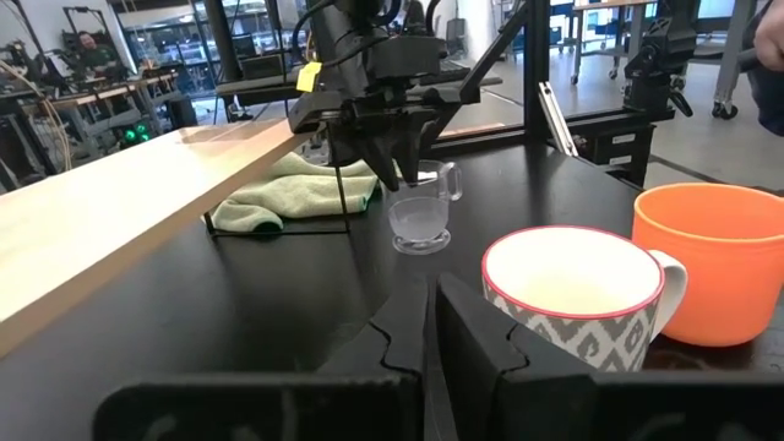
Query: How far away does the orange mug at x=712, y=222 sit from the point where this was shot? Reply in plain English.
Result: Somewhere near 28.7 centimetres.
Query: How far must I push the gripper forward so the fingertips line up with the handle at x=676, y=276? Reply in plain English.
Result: 9.3 centimetres from the fingertips.
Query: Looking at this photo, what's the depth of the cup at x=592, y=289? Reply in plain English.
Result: Around 17.9 centimetres.
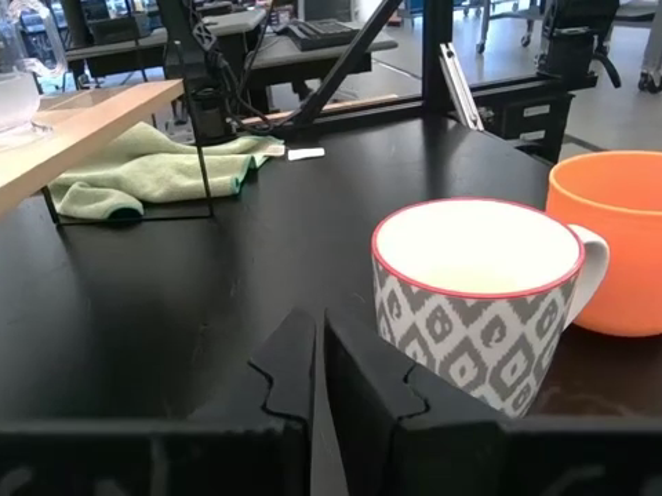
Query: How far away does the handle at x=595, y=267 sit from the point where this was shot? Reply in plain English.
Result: Somewhere near 20.8 centimetres.
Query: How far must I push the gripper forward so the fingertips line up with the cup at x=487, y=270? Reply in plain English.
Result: 6.1 centimetres from the fingertips.
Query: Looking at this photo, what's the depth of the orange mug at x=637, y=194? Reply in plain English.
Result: Around 27.7 centimetres.
